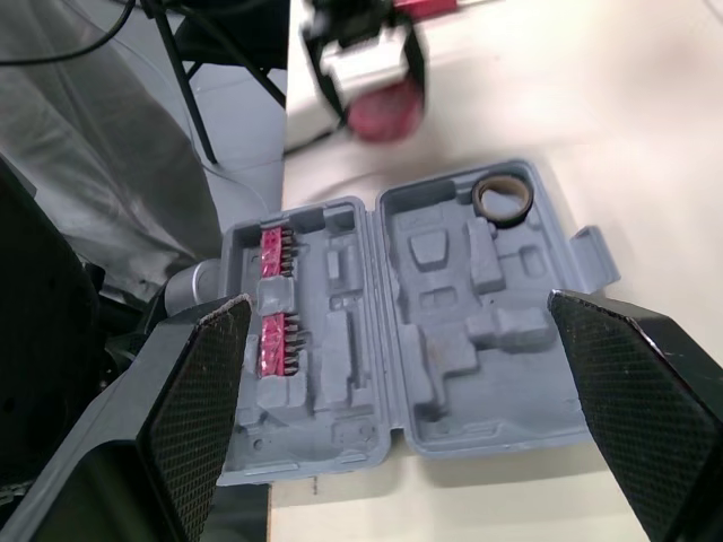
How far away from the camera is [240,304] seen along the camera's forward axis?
3.81 inches

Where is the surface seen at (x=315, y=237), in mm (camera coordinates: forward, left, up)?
(359, 39, 26)

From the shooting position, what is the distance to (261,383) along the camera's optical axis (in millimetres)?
292

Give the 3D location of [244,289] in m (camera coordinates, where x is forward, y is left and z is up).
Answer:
(0.354, 0.096, -0.016)

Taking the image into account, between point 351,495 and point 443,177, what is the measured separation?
0.227 m

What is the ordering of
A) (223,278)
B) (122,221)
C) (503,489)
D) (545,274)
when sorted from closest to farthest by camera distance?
1. (503,489)
2. (545,274)
3. (223,278)
4. (122,221)

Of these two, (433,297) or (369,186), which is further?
(369,186)

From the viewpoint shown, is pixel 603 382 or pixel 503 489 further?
pixel 503 489

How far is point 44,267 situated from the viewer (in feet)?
0.794

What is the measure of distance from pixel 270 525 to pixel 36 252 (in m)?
0.206

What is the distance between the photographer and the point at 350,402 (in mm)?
276

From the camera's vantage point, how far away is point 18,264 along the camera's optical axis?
0.222 m

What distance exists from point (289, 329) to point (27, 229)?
0.534 feet

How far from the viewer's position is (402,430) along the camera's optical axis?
0.892ft

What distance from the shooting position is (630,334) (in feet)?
0.239

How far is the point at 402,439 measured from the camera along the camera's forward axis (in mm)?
270

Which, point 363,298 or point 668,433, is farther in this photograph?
point 363,298

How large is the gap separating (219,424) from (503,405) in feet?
0.722

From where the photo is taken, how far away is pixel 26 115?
0.539 meters

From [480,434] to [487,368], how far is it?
0.137 ft

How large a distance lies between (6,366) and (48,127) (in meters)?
0.490

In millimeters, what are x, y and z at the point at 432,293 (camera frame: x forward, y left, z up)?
(308, -47, -17)

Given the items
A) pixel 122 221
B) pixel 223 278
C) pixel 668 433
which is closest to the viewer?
pixel 668 433
